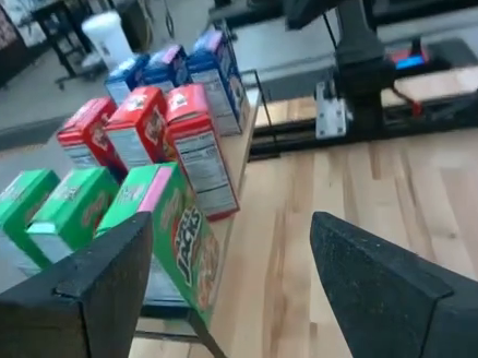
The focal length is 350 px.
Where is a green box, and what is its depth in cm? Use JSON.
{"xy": [64, 222], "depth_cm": 26.3}
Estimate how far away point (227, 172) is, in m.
0.348
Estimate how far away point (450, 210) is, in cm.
45.1
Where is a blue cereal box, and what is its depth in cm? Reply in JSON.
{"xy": [213, 69], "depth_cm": 43.6}
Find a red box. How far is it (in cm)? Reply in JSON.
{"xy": [135, 129], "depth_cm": 35.5}
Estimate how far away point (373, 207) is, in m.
0.495
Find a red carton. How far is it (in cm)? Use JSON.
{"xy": [193, 138], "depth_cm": 31.9}
